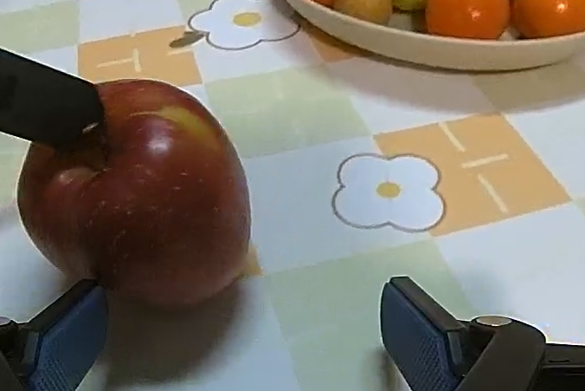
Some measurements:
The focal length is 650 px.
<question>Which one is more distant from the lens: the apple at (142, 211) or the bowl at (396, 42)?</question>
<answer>bowl</answer>
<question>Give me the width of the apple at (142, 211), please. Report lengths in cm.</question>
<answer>5.1</answer>
